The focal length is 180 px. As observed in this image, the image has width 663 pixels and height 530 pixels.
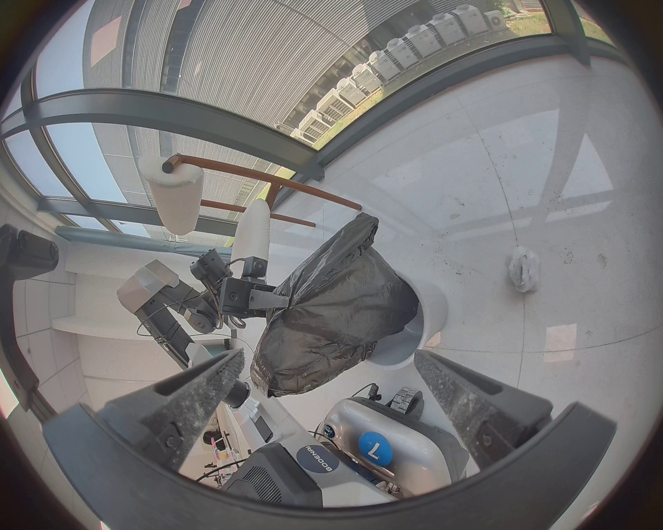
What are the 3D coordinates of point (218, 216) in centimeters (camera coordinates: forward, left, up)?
(188.3, 132.3, 58.1)

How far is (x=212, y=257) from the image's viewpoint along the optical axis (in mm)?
275

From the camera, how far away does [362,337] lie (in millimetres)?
286

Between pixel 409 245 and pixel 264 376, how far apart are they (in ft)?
1.84

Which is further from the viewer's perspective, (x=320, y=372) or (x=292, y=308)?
(x=320, y=372)

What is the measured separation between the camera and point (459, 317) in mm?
433

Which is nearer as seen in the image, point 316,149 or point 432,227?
point 432,227

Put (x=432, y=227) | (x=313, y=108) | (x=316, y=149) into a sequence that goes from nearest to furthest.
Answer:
(x=432, y=227) < (x=313, y=108) < (x=316, y=149)

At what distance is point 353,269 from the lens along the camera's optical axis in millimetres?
245

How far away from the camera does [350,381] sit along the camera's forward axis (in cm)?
71.8

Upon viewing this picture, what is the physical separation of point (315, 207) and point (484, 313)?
37.30 inches

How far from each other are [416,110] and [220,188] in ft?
4.54

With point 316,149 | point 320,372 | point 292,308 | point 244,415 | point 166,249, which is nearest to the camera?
point 292,308

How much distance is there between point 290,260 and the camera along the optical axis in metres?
1.21

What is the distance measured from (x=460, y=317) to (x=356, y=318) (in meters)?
0.38

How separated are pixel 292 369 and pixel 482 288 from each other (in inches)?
19.77

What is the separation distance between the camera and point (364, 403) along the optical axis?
0.42m

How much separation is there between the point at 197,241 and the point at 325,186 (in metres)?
2.35

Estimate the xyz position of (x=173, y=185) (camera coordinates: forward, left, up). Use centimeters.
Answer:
(29.0, 33.8, 17.2)

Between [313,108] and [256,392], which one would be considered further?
[313,108]

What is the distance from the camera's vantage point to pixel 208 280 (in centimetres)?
26.6

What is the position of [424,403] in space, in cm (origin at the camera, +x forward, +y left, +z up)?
(46.4, -31.6, -45.7)

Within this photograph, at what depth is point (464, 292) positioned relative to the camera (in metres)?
0.43
